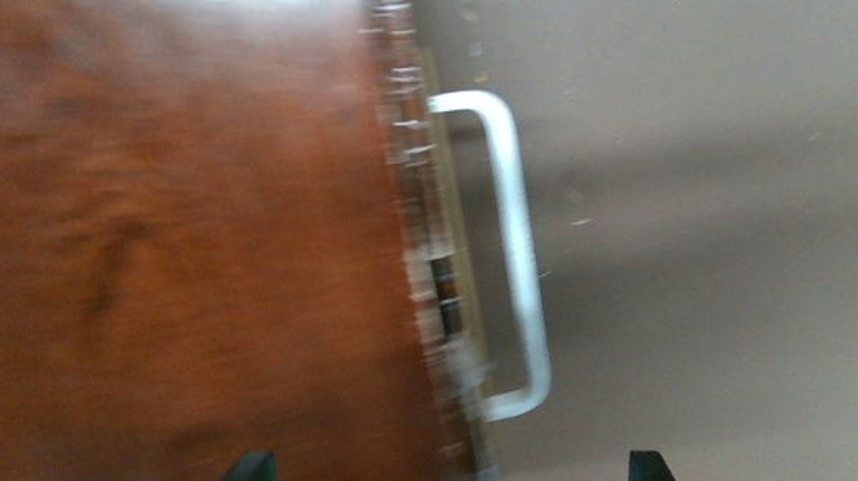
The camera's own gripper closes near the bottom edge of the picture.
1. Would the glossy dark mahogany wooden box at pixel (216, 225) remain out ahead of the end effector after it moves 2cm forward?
yep
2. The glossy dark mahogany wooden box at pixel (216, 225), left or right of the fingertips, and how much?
I'd say 9.0cm left.
